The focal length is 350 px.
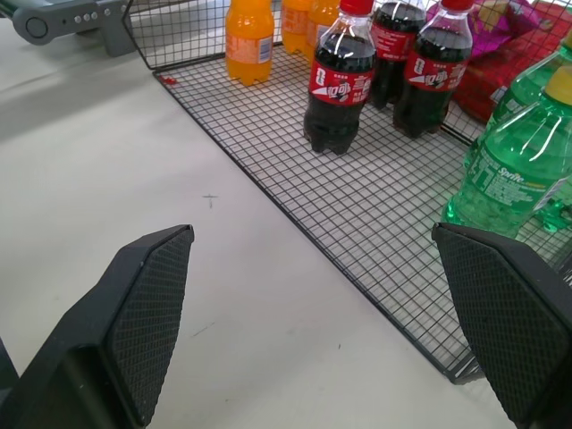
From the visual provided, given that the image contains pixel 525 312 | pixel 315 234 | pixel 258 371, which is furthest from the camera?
pixel 315 234

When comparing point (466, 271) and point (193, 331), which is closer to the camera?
point (466, 271)

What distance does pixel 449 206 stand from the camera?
31.2 centimetres

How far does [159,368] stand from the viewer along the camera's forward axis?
0.074 meters

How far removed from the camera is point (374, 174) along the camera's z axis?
38.3cm

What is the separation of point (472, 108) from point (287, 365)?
41.2 centimetres

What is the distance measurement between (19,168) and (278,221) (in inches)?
9.97

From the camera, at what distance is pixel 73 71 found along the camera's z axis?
456mm

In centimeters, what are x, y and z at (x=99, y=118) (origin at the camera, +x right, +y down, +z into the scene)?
(-20.8, -10.7, 39.7)

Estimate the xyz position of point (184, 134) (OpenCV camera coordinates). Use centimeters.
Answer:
(-11.0, -8.8, 39.3)

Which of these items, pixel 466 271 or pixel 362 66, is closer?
pixel 466 271

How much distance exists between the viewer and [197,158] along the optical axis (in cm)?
36.9

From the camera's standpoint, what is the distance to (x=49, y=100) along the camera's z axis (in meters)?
0.410

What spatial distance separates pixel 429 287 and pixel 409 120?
21.1 cm

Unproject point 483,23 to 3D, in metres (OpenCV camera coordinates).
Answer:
(0.264, -0.251, 0.463)

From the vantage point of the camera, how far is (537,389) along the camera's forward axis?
2.44 inches

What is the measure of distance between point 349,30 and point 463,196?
0.175 meters

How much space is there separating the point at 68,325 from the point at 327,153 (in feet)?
1.188

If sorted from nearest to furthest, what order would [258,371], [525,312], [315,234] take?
1. [525,312]
2. [258,371]
3. [315,234]

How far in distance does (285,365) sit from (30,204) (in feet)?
0.849

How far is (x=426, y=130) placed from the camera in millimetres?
422

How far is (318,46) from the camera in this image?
32.9cm
